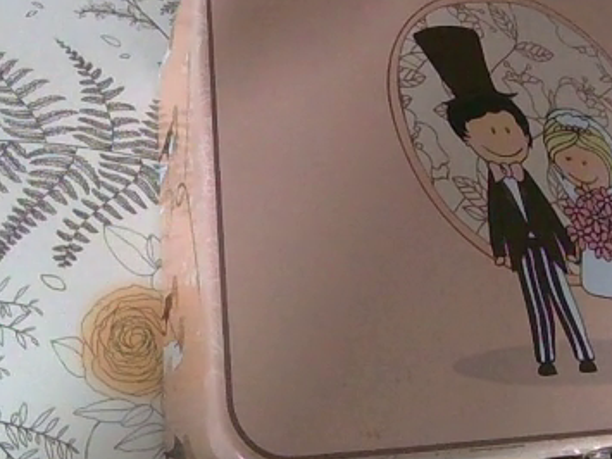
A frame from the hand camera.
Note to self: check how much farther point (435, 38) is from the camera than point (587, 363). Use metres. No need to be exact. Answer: About 0.03 m
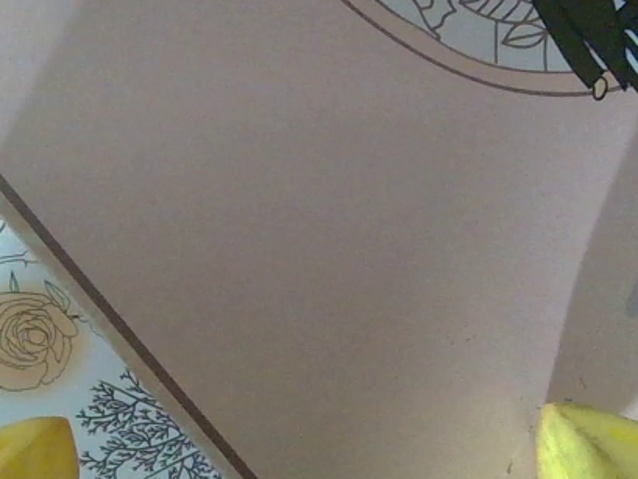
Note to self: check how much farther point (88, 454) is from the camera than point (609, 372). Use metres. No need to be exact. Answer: About 0.06 m
